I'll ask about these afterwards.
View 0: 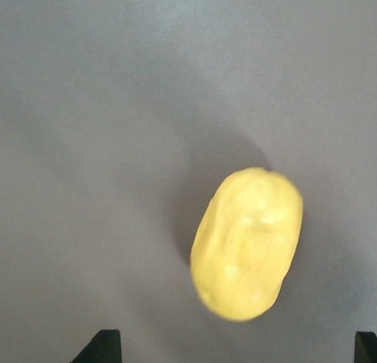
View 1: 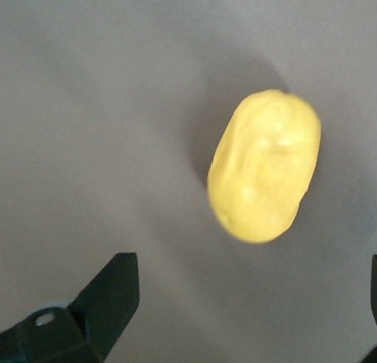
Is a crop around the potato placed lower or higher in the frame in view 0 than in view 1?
lower
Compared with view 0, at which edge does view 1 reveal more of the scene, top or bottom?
bottom
